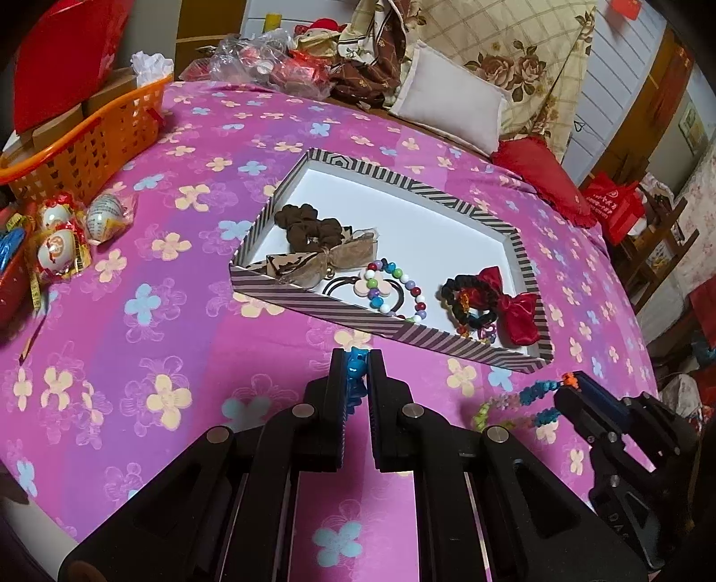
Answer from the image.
Measured point to point, the striped box seen at (452, 345) and the surface at (356, 465) are 129 millimetres apart.
The depth offset of the striped box seen at (452, 345) relative to the surface at (406, 421) is 155 millimetres.
From the camera's viewpoint, the closer of the surface at (393, 392) and the surface at (356, 465) is the surface at (393, 392).
Seen from the camera, the surface at (166, 404) lies at a depth of 155 millimetres.
The estimated depth of the surface at (388, 242) from the camera is 309 millimetres.
